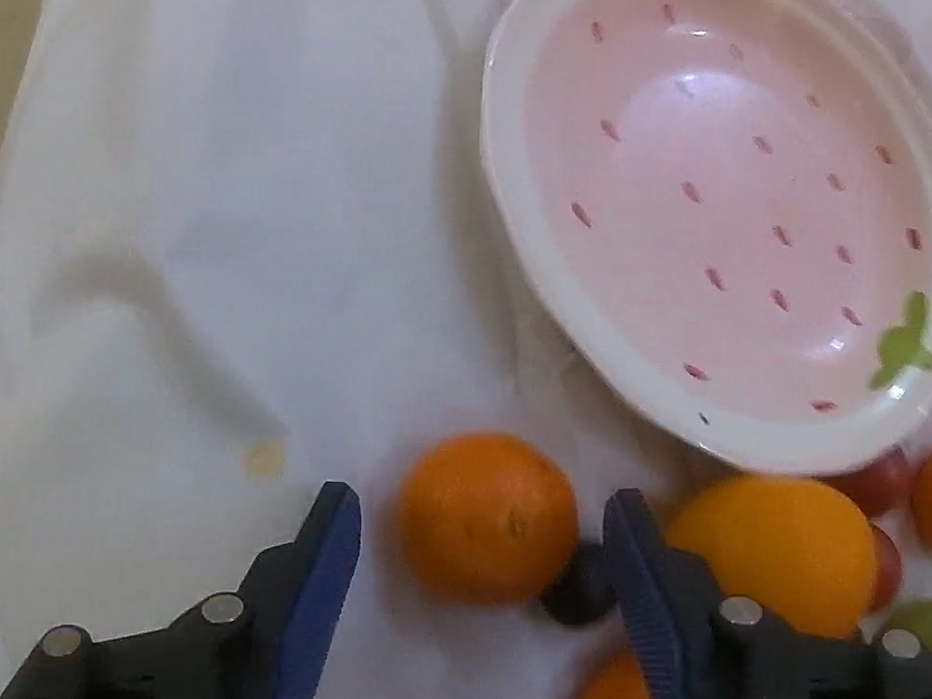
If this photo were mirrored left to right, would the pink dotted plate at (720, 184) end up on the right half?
No
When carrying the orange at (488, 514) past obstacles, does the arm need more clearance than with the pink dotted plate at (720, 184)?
No
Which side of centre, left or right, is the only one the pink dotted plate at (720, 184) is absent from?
Left
